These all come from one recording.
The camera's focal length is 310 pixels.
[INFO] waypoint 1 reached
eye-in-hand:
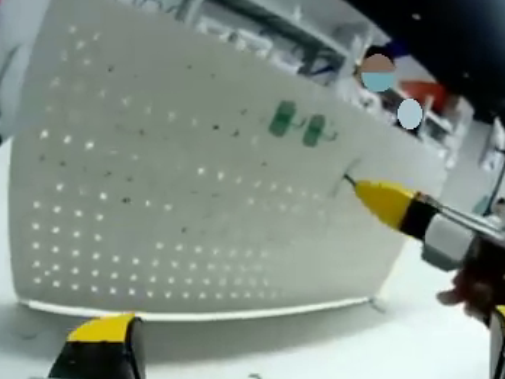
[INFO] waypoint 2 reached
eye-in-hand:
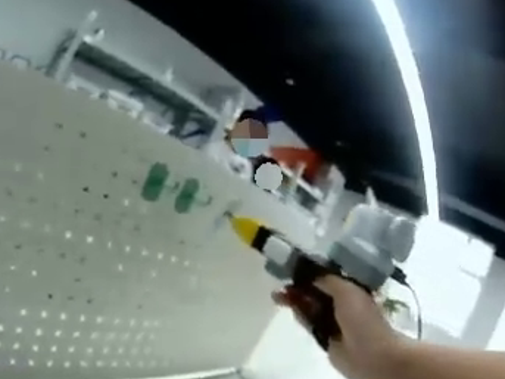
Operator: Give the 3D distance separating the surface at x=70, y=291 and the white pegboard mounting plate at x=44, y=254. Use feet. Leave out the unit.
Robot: 0.2
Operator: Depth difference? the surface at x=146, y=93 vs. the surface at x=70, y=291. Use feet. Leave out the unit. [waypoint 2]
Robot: 8.2
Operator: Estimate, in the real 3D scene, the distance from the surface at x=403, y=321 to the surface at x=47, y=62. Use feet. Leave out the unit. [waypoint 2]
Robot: 15.3
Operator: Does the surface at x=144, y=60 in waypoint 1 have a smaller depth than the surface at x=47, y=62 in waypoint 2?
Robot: Yes.
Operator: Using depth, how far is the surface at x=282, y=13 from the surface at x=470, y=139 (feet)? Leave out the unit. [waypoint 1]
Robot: 13.3
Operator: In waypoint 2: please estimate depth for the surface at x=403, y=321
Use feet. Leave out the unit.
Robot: 11.1
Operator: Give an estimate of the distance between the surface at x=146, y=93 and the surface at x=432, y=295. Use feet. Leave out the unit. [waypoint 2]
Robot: 15.9
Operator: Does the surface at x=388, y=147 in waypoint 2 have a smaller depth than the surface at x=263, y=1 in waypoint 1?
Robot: No.
